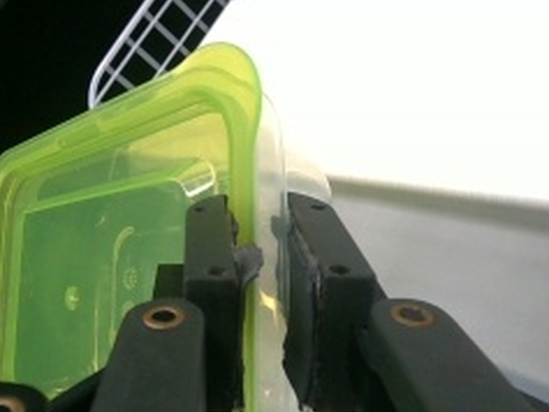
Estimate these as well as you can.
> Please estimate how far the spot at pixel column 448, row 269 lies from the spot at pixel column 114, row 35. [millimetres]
~1061 millimetres
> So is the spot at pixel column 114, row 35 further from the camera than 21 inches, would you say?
yep
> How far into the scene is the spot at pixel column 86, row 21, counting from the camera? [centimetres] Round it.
~113 centimetres
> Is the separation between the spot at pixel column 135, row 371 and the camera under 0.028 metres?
nope
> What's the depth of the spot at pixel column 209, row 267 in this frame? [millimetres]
~80 millimetres
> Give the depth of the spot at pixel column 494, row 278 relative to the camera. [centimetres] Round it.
~33 centimetres
